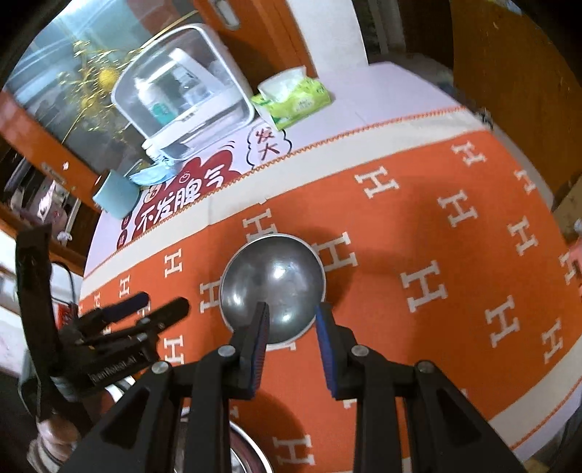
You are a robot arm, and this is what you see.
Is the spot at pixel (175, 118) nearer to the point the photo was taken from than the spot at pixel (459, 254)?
Nope
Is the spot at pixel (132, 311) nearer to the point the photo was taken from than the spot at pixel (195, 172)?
Yep
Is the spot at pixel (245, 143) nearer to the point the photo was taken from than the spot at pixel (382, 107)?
Nope
